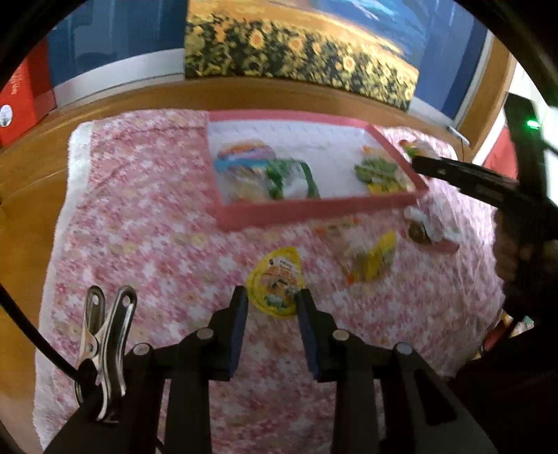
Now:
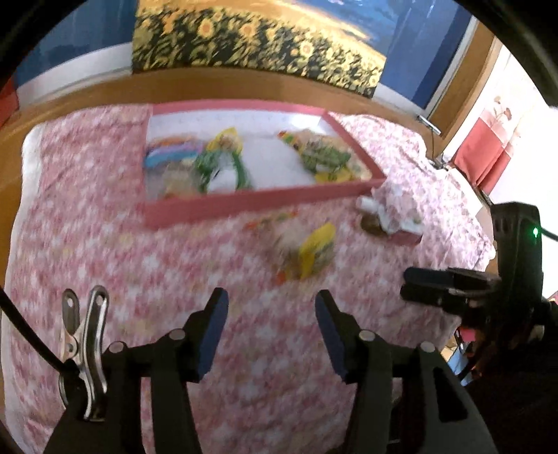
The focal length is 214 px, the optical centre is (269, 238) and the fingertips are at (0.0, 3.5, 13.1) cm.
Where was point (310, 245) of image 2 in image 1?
[377, 249]
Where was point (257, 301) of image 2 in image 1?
[330, 300]
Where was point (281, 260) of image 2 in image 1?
[350, 263]
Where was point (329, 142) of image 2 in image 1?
[376, 155]
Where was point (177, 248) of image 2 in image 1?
[253, 250]
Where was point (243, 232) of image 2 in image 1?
[313, 237]
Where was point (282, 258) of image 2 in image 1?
[351, 261]
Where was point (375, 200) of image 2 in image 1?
[420, 210]
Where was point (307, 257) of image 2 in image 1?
[375, 261]
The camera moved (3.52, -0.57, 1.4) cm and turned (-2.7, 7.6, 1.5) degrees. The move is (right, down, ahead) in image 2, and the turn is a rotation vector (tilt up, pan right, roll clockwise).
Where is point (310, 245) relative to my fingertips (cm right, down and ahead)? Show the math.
In image 1: (377, 249)
Lens distortion: too large to triangulate
Depth by eye ≈ 14.3 cm
Right of the camera = (x − centre x) × depth ÷ focal length = (310 − 269) × 14.3 ÷ 214 = 2.7 cm
Down from the camera = (y − centre y) × depth ÷ focal length = (245 − 238) × 14.3 ÷ 214 = 0.5 cm
From the fingertips = (right, down, depth) − fingertips = (2.7, 0.5, 14.3) − (0.0, 3.5, 13.1) = (2.7, -3.0, 1.2) cm
Would closing now pinch that exact spot? no
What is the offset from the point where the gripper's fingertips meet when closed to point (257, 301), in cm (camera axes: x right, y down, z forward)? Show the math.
In image 1: (330, 300)
Lens distortion: too large to triangulate
Depth by eye ≈ 14.8 cm
Right of the camera = (x − centre x) × depth ÷ focal length = (257 − 269) × 14.8 ÷ 214 = -0.8 cm
Down from the camera = (y − centre y) × depth ÷ focal length = (301 − 238) × 14.8 ÷ 214 = 4.4 cm
From the fingertips = (right, down, depth) − fingertips = (-0.8, 4.4, 14.8) − (0.0, 3.5, 13.1) = (-0.8, 0.9, 1.7) cm
Would closing now pinch that exact spot? maybe
